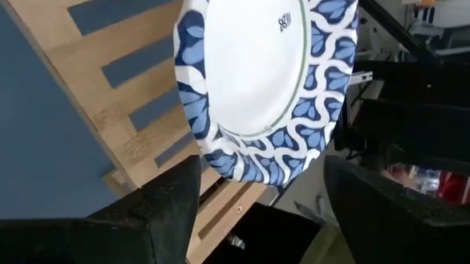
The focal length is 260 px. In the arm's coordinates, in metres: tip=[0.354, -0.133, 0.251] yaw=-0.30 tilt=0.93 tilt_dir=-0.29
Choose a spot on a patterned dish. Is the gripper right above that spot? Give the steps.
Patterned dish: pixel (265, 156)
Going straight down, the gripper lands at: (215, 151)
Offset right in the picture ~ 0.058 m
Offset up in the picture ~ -0.029 m
Picture right, in the arm's axes = (cos(yaw), sin(yaw)) = (cos(-0.30), sin(-0.30)) = (0.955, -0.296)
Picture up, in the arm's axes = (-sin(yaw), cos(yaw)) = (0.296, 0.955)
Move = offset right * picture right + offset up * picture up = 0.058 * (0.955, -0.296) + (-0.029) * (0.296, 0.955) = (0.047, -0.045) m
Target = tip + move = (0.354, -0.133) + (0.047, -0.045) = (0.401, -0.178) m
Distance to move = sqrt(0.047**2 + (-0.045)**2) = 0.065 m
Lined up (within 0.02 m)? 0.065 >= 0.02, so no
